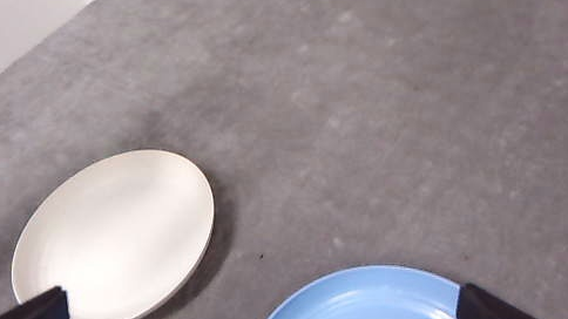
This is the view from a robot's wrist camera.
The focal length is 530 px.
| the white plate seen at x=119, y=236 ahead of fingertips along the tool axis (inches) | 14.0 |
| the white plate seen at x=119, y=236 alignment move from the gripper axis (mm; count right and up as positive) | [-140, -170] |
